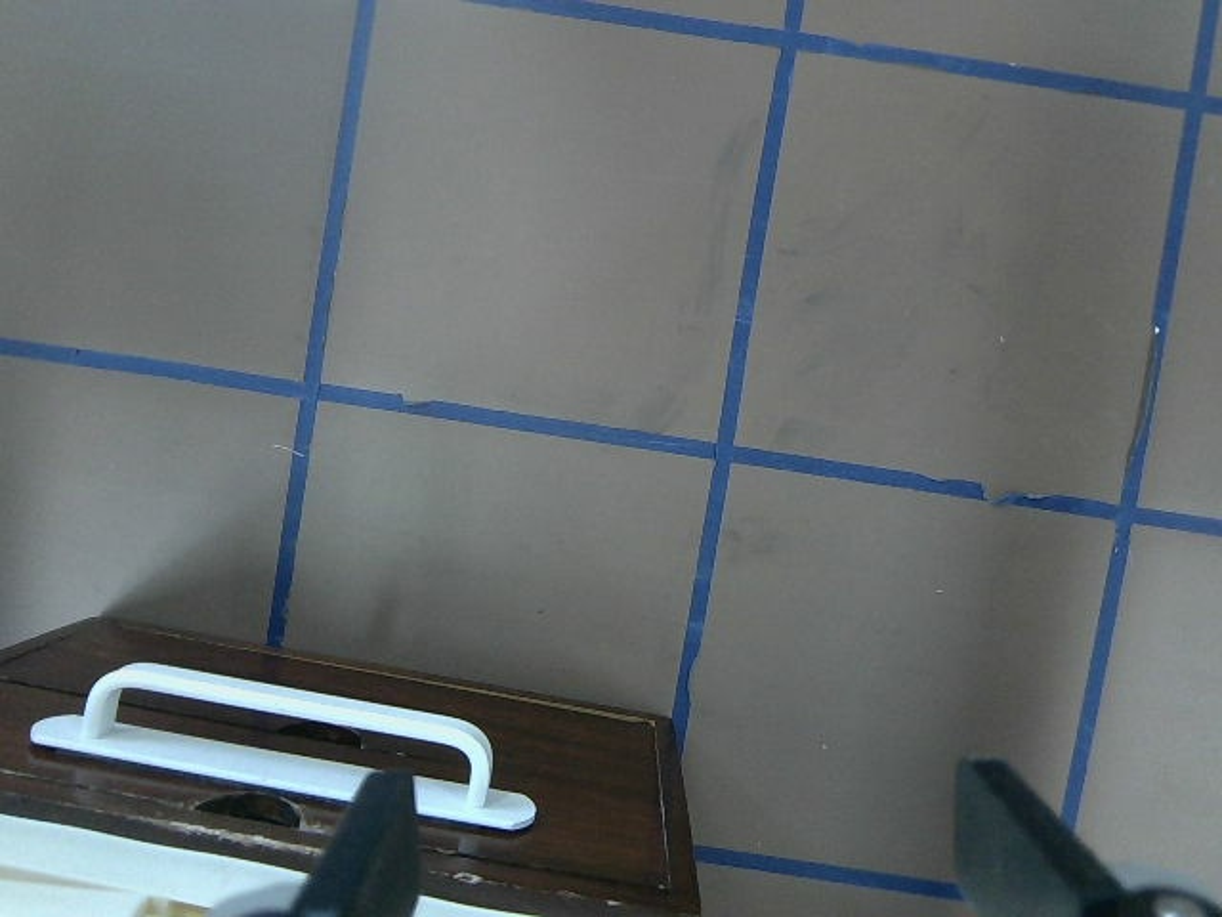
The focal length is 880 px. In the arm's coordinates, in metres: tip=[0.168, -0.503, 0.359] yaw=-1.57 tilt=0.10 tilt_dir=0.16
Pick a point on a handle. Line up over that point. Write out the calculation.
Handle: at (90, 734)
Spot straight below the gripper: (647, 561)
Offset right in the picture ≈ -0.231 m
Offset up in the picture ≈ -0.050 m
Picture right, in the arm's axes = (cos(yaw), sin(yaw)) = (cos(-1.57), sin(-1.57)) = (0.001, -1.000)
Picture up, in the arm's axes = (-sin(yaw), cos(yaw)) = (1.000, 0.001)
Move = offset right × picture right + offset up × picture up = -0.231 × (0.001, -1.000) + (-0.050) × (1.000, 0.001) = (-0.050, 0.231) m
New position = tip + move = (0.168, -0.503) + (-0.050, 0.231) = (0.118, -0.272) m
Distance to move = √((-0.050)² + 0.231²) = 0.236 m
Lined up already (within 0.02 m)? 0.236 ≥ 0.02, so no
